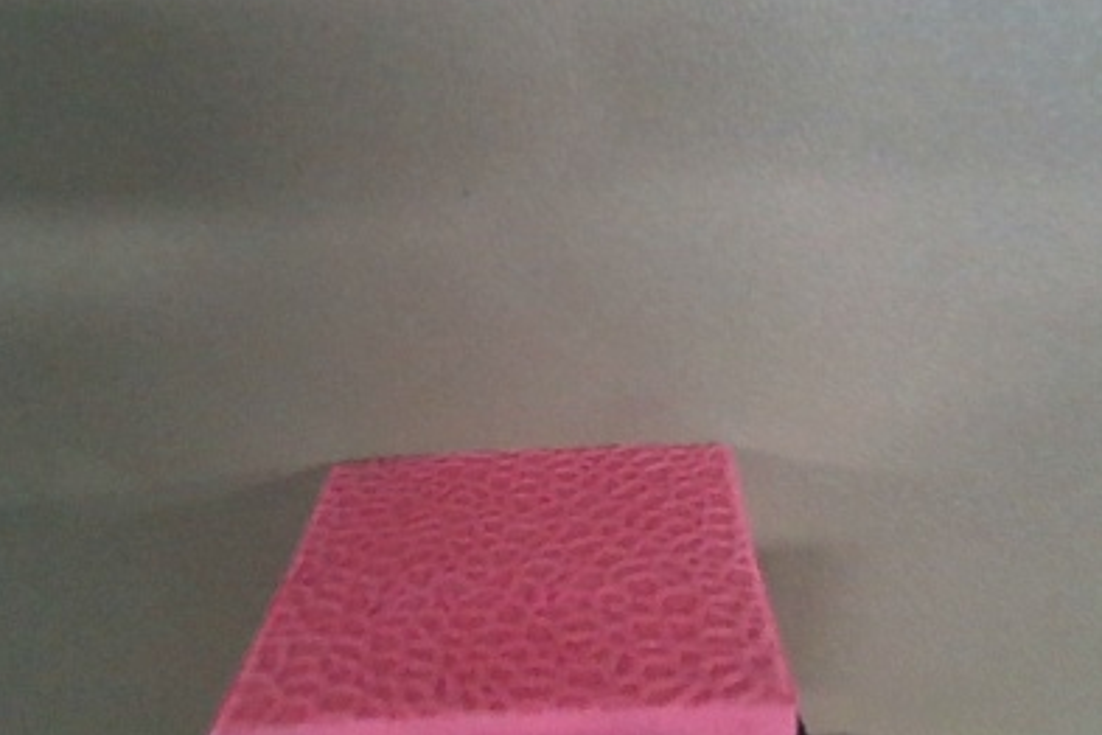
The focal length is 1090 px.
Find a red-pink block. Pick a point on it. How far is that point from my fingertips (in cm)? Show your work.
Where the fingertips would meet: pixel (534, 668), depth: about 16.4 cm
Red-pink block: pixel (508, 719), depth: about 11.1 cm
Forward = object depth - fingertip depth = 11.1 - 16.4 = -5.3 cm
Right of the fingertips: about 0.1 cm
Down from the fingertips: about -1.4 cm
Total distance = sqrt(forward^2 + right^2 + down^2) = sqrt((-5.3)^2 + 0.1^2 + (-1.4)^2) = 5.5 cm
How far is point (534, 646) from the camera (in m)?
0.12
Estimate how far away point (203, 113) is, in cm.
14.5
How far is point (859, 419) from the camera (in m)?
0.16
